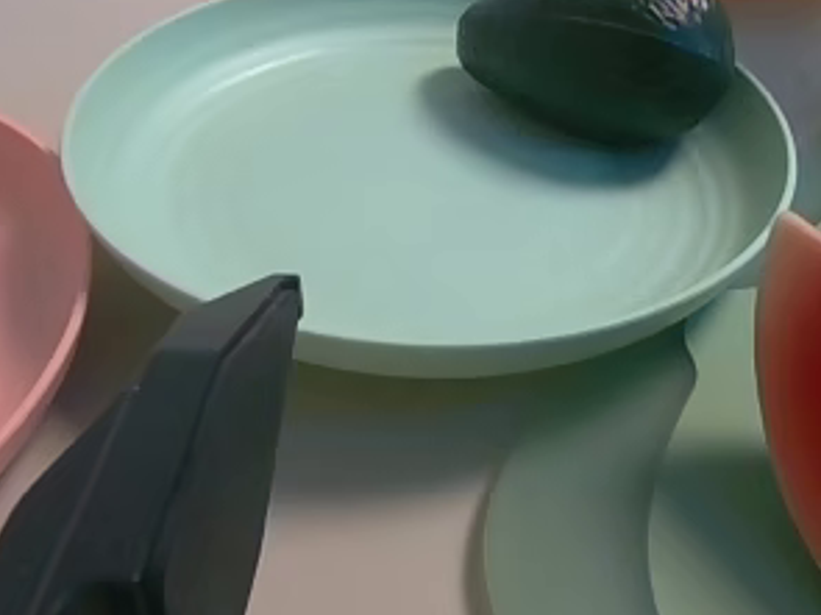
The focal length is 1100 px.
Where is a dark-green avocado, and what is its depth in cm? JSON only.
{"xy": [596, 48], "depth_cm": 30.3}
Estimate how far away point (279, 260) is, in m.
0.275
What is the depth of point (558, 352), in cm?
22.7
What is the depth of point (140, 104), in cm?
30.5
